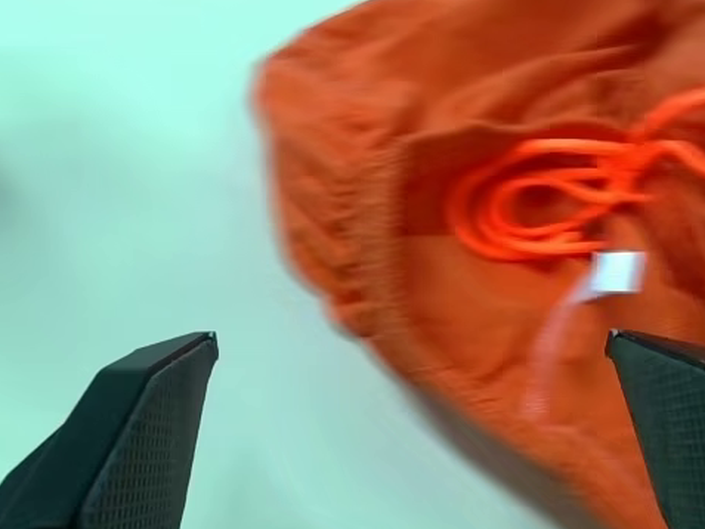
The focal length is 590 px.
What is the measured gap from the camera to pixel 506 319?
0.179 metres

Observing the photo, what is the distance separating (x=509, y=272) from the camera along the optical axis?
0.197 metres

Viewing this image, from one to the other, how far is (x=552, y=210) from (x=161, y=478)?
0.160 meters

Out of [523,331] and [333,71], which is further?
[333,71]

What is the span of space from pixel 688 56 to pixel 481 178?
0.292 ft

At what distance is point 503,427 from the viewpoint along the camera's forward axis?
138mm

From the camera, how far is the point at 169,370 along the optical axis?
0.080 metres

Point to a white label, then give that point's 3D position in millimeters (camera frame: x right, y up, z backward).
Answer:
(614, 272), at (82, -3, -182)

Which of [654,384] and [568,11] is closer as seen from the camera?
[654,384]

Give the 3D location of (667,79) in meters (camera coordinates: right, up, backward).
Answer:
(0.112, 0.066, -0.208)

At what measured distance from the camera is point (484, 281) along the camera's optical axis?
0.631ft

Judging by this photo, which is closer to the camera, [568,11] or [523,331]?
[523,331]

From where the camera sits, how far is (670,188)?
187mm

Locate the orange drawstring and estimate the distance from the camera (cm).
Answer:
(584, 185), 19.7 cm

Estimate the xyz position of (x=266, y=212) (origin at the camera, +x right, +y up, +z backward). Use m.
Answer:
(-0.031, 0.019, -0.211)

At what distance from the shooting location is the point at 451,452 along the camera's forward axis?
0.160 m

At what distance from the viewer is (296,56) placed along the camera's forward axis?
257 millimetres

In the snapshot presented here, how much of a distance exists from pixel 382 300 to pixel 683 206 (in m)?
0.103
